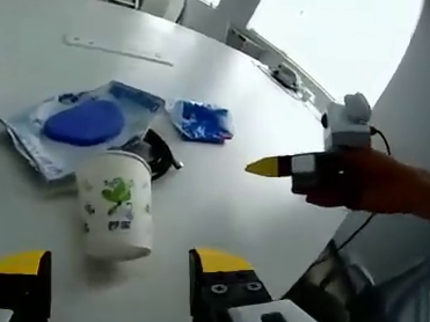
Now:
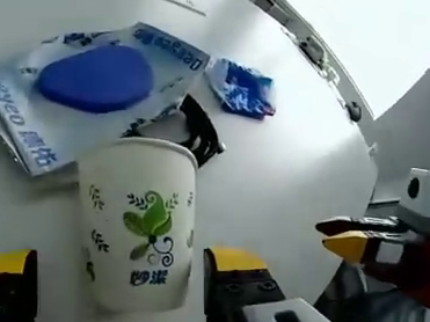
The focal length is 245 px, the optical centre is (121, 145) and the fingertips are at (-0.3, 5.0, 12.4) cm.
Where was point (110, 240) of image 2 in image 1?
[95, 206]
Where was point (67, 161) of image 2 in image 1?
[69, 172]
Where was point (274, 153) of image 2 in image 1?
[228, 167]
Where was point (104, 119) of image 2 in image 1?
[90, 149]
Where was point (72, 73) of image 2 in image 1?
[66, 122]
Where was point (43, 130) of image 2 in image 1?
[50, 157]
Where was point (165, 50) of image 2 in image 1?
[131, 100]
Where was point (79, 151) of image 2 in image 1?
[75, 164]
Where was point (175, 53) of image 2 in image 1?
[139, 101]
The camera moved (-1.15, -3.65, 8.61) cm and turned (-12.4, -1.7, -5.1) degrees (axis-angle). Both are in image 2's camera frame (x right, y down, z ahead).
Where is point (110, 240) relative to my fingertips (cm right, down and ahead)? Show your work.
Same point in image 1: (95, 206)
Lens distortion: small
Corrected for the turn = (95, 206) rotated by (12.4, 1.7, 5.1) degrees = (100, 150)
Disparity in y = 150 - 240 = -90 px
Pixels from centre = 150 - 145 = 5 px
Depth = (focal length * move down - pixels from centre * move ahead) / disparity = (245 * (-3.65) - 5 * 8.61) / (-90) = (-894.25 - 43.05) / (-90) = -937.3 / (-90) = 10.4 cm
Right of the camera ~ -0.5 cm
Down from the camera ~ 4.3 cm
From the fingertips = (right, down, depth) - fingertips = (-0.5, 4.3, 10.4) - (-0.3, 5.0, 12.4) = (-0.2, -0.7, -2.0) cm
Between the fingers? yes
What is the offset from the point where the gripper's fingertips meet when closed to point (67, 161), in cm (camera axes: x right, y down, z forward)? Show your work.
Same point in image 1: (69, 172)
Lens distortion: small
Corrected for the turn = (69, 172) rotated by (12.4, 1.7, 5.1) degrees = (77, 114)
Disparity in y = 114 - 161 = -47 px
Pixels from centre = 114 - 145 = -31 px
Depth = (focal length * move down - pixels from centre * move ahead) / disparity = (245 * (-3.65) - (-31) * 8.61) / (-47) = (-894.25 - (-266.91)) / (-47) = -627.34 / (-47) = 13.3 cm
Right of the camera = (x - centre x) * depth / focal length = (67 - 121) * 13.3 / 245 = -2.9 cm
Down from the camera = (y - centre y) * depth / focal length = (161 - 145) * 13.3 / 245 = 0.9 cm
From the fingertips = (right, down, depth) - fingertips = (-2.9, 0.9, 13.3) - (-0.3, 5.0, 12.4) = (-2.6, -4.1, 0.9) cm
Between the fingers? no
